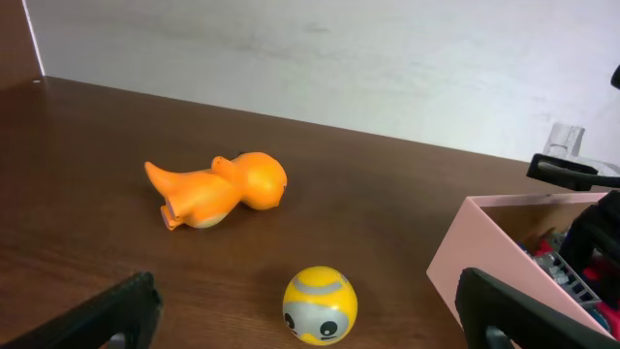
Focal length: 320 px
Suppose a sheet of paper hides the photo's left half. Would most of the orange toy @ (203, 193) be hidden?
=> yes
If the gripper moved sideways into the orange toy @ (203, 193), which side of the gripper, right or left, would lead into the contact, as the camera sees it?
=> left
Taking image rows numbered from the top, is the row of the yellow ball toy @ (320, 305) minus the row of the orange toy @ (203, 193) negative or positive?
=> positive
